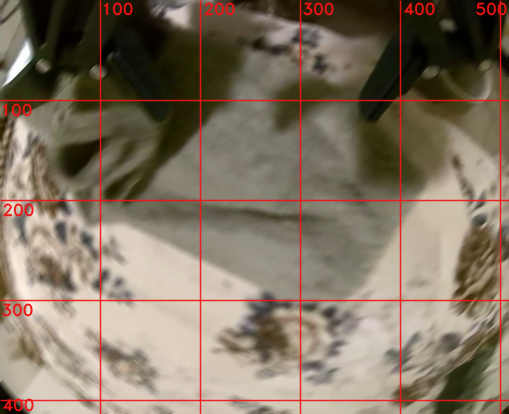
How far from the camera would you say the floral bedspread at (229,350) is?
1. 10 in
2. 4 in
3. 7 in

1.

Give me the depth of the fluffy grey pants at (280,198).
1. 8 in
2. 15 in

1.

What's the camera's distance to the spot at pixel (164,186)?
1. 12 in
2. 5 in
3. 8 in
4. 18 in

3.

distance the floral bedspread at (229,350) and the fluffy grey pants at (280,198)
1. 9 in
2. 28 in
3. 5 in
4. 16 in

1.

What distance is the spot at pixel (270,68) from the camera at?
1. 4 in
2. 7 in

2.

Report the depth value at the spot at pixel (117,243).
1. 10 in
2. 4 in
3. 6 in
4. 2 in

1.

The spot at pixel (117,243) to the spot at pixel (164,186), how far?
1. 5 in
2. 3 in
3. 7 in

1.

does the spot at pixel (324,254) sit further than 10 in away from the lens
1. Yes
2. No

2.

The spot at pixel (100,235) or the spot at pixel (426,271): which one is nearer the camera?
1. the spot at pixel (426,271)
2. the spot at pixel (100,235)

1.

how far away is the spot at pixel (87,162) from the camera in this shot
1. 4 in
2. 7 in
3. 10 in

2.

